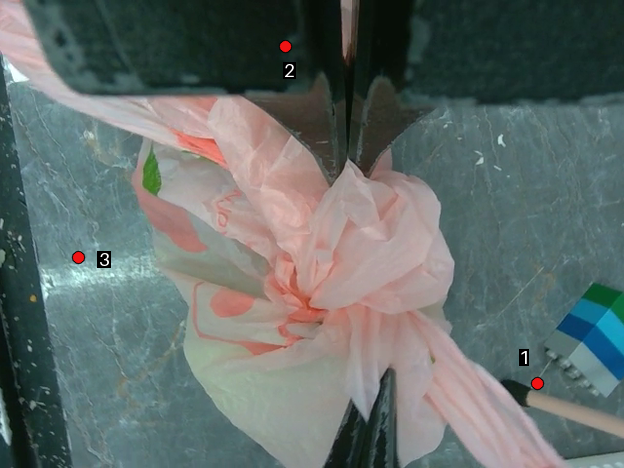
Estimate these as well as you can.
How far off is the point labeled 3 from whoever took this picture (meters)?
0.295

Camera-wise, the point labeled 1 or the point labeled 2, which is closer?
point labeled 2

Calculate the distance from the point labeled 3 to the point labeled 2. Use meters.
0.308

